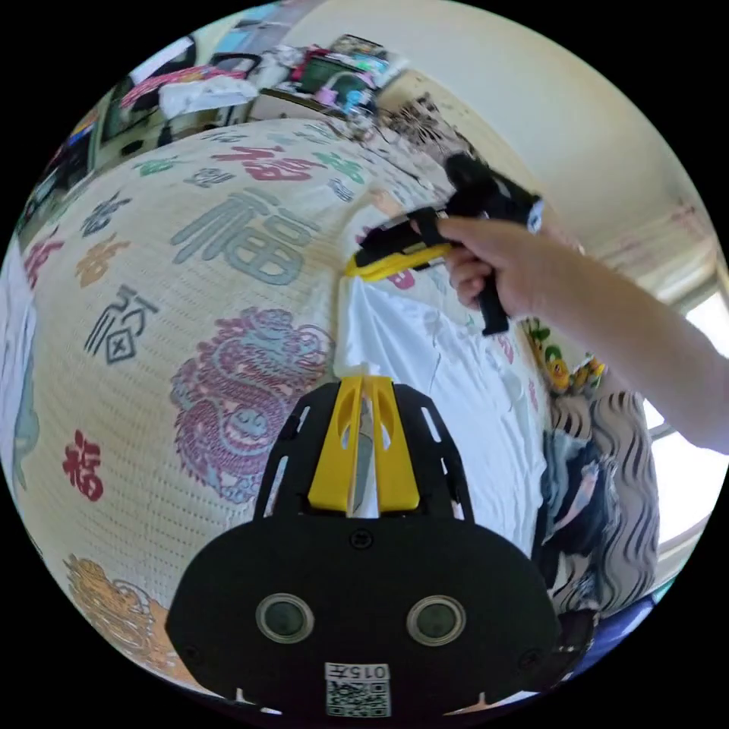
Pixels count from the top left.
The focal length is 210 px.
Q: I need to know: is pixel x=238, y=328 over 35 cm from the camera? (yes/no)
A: No.
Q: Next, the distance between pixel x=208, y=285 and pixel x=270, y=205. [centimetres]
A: 14.2
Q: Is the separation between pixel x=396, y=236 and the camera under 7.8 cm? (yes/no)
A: No.
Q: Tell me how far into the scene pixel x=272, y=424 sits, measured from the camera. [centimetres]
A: 13.6
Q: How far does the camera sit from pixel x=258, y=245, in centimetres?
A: 17.2
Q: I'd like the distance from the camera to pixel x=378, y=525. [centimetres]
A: 4.9
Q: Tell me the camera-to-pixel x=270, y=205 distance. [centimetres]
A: 19.2
